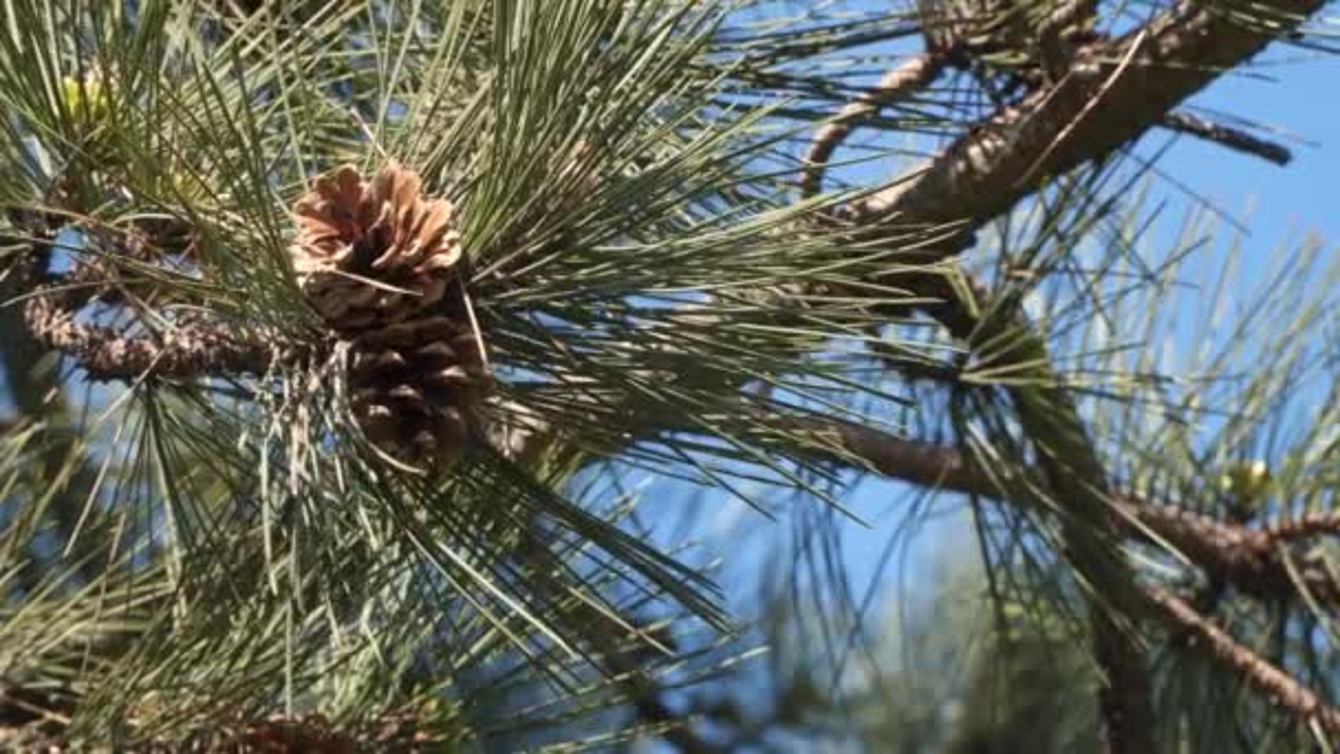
Q1. I want to know how far the small pine cone at (373,248) is from the camera.
Options: 117 centimetres | 181 centimetres | 282 centimetres
A1. 117 centimetres

Q2. Estimate the camera's range to the surface at (688,334).
Options: 445 centimetres | 233 centimetres | 122 centimetres
A2. 122 centimetres

Q3. What's the distance from my viewpoint to the surface at (1116,563)?
Options: 357 centimetres | 169 centimetres | 246 centimetres | 519 centimetres
A3. 169 centimetres

Q4. How far would I have to move to get from the small pine cone at (373,248) to the surface at (688,334) in a straight line?
Options: 3 centimetres | 7 centimetres | 4 centimetres | 12 centimetres
A4. 12 centimetres

Q5. Range to the surface at (957,54)?
Options: 156 centimetres | 95 centimetres | 257 centimetres | 58 centimetres
A5. 156 centimetres

Q6. How far do you reckon the surface at (1116,563) is from the surface at (538,210)?
Options: 128 centimetres | 281 centimetres | 617 centimetres | 58 centimetres
A6. 58 centimetres

Q7. From where this photo was taken, how far away is the surface at (538,210)?
Options: 119 centimetres | 65 centimetres | 35 centimetres
A7. 119 centimetres

